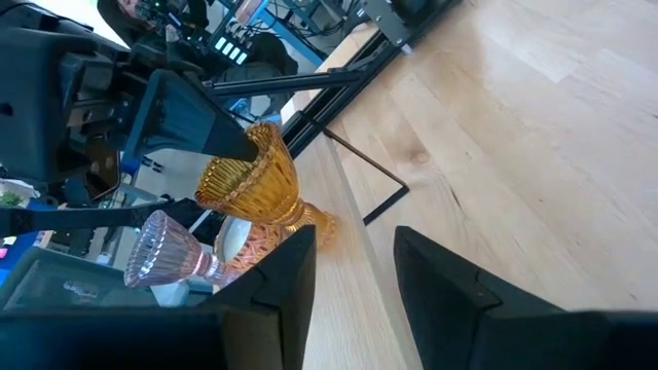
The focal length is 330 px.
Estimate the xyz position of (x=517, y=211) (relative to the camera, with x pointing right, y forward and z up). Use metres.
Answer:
(0.176, 0.308, -0.025)

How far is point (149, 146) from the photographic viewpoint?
20.8cm

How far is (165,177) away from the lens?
163.28 inches

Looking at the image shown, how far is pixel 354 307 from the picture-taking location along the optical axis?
0.698ft

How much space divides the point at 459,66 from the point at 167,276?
1.368ft

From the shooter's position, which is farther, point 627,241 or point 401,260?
point 627,241

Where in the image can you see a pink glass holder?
(168, 248)

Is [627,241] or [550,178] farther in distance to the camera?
[550,178]

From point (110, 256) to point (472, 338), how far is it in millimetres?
3974

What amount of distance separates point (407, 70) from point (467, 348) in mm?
502

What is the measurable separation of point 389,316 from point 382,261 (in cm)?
20.4

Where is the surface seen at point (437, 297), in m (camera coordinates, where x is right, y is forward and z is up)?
(0.024, 0.074, -0.025)

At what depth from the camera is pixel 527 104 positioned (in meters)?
0.344

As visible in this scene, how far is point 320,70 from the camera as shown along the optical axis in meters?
0.716

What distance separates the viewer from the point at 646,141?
0.852 feet

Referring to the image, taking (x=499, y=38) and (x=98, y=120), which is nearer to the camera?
(x=98, y=120)

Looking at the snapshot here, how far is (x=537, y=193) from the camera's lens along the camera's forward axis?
302mm

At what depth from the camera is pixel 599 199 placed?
26.5 centimetres
